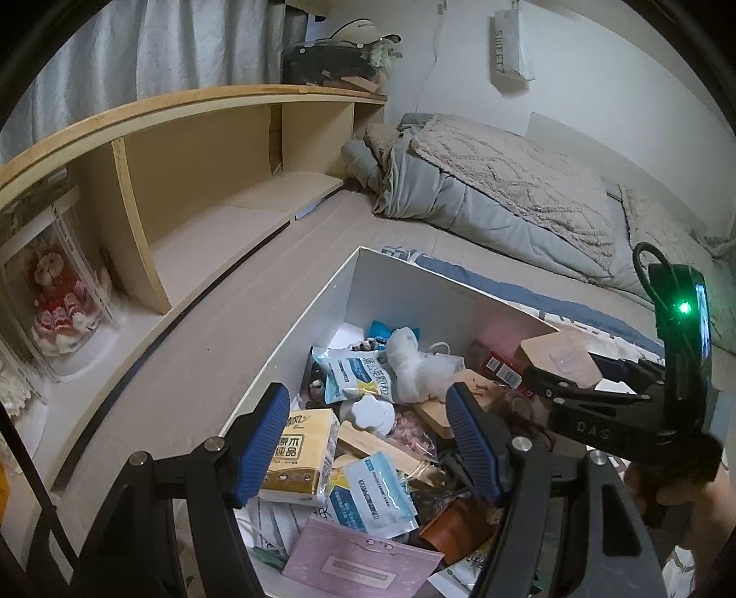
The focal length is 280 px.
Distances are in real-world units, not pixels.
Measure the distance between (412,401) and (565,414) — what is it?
141 millimetres

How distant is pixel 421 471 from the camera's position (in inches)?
7.80

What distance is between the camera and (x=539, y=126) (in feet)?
2.42

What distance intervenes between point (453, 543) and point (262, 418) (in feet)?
0.54

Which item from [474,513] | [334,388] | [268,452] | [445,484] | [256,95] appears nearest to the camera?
[268,452]

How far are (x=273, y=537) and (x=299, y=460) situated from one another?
0.242ft

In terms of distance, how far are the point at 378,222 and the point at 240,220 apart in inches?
12.66

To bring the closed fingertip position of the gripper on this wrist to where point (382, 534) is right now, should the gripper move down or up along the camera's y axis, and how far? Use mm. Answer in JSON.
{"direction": "down", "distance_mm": 115}

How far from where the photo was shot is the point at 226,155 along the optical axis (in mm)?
597

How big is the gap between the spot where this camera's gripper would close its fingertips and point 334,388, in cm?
11.0

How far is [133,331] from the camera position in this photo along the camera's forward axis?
29.6 centimetres

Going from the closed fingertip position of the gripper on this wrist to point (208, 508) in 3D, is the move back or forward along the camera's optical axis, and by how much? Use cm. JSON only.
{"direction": "back", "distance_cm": 8.1}

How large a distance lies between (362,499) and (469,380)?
15.7cm

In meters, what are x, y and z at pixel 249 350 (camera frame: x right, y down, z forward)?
(-0.147, 0.044, 0.338)

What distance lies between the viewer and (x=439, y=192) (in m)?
0.63

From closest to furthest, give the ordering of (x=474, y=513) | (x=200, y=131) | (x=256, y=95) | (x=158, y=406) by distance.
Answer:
1. (x=474, y=513)
2. (x=158, y=406)
3. (x=256, y=95)
4. (x=200, y=131)

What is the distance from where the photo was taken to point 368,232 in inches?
23.99

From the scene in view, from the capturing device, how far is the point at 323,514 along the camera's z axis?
0.532ft

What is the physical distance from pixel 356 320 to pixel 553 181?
753 mm

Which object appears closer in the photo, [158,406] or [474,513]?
[474,513]

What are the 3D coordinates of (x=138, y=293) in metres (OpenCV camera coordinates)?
(-0.334, -0.033, 0.318)

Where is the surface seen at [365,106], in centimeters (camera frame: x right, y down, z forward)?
(0.1, -82.5, 89.4)

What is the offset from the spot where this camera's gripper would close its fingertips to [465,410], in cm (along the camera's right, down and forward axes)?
(3.6, -0.1, -3.7)

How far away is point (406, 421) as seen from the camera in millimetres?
246

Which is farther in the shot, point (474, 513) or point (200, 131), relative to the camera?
point (200, 131)

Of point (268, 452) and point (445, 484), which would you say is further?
point (445, 484)

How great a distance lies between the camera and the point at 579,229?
1.950 ft
